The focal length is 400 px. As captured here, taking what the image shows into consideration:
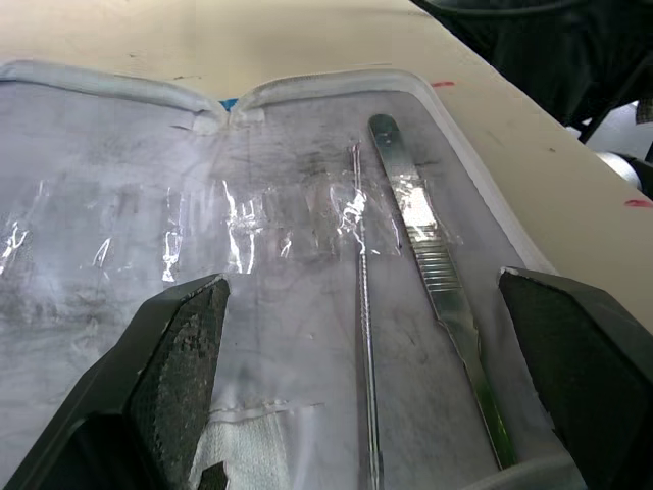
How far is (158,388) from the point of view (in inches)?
2.42

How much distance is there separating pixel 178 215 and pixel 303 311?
1.94 inches

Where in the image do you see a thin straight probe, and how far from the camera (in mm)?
(362, 307), 100 mm

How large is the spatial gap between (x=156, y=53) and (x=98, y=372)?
0.211 metres

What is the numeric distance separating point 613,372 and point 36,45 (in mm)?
310

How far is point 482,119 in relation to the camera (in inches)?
6.56

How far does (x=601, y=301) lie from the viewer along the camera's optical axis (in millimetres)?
70

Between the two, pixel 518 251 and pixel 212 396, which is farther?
pixel 518 251

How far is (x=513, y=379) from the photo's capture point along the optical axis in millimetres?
88

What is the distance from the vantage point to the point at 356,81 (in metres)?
0.166

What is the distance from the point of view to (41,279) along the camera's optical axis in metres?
0.100

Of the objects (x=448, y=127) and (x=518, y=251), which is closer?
(x=518, y=251)

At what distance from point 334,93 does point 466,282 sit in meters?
0.099

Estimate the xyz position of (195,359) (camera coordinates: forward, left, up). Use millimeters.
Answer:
(77, 25, -22)

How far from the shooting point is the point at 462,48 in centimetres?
21.6

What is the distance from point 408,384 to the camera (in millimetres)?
87

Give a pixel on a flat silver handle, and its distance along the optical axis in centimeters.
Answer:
(435, 272), 10.8 centimeters

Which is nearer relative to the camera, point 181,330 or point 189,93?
point 181,330

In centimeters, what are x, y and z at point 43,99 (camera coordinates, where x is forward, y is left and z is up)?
(15.2, 10.9, 5.5)
